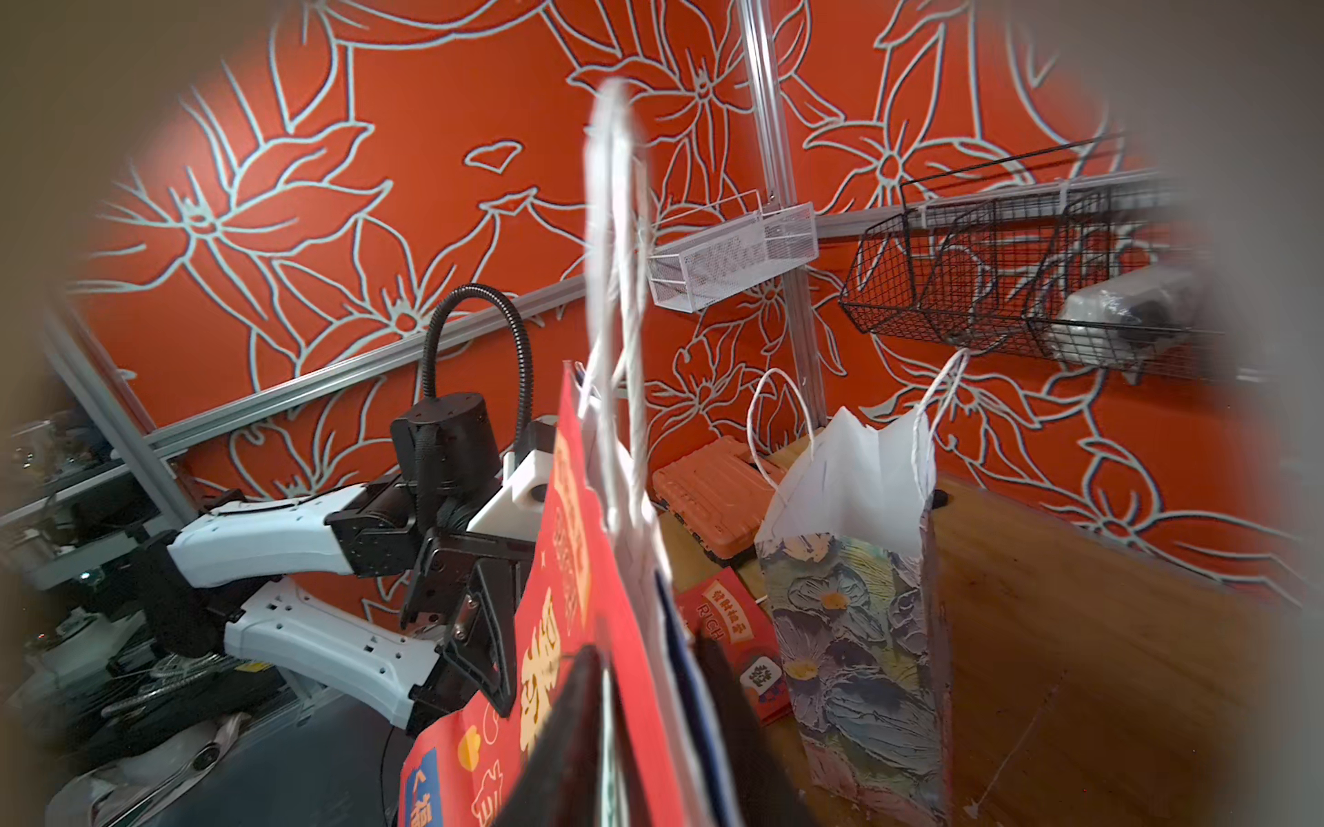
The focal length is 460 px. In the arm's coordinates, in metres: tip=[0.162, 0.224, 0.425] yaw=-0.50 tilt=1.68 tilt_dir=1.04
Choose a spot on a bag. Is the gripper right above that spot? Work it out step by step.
Bag: at (848, 558)
Going straight down, the gripper lands: below the image
Error right in the image ≈ 0.103 m
Error up in the image ≈ 0.200 m
Image right, in the arm's axes = (cos(yaw), sin(yaw)) = (cos(-0.50), sin(-0.50)) = (0.878, -0.479)
Image up, in the arm's axes = (-sin(yaw), cos(yaw)) = (0.479, 0.878)
Move = error right × image right + error up × image up = 0.103 × (0.878, -0.479) + 0.200 × (0.479, 0.878) = (0.186, 0.126) m
Goal = tip + move = (0.162, 0.224) + (0.186, 0.126) = (0.348, 0.350) m
Length of the move = √(0.186² + 0.126²) = 0.225 m
Lined up (within 0.02 m)? 0.225 ≥ 0.02, so no
